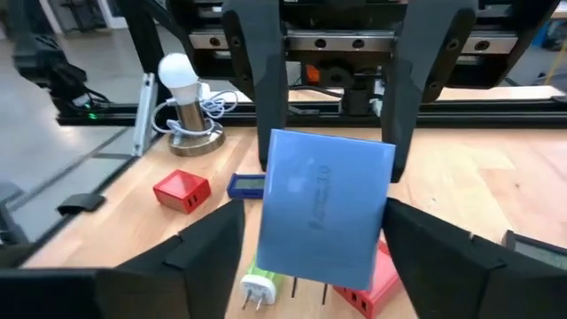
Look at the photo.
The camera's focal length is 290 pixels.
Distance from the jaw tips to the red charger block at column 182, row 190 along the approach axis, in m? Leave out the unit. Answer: 0.221
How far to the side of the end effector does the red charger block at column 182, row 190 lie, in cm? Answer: left 13.7
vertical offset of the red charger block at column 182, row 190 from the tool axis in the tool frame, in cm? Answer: down 10.1
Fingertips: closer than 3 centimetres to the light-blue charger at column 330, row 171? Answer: Yep.
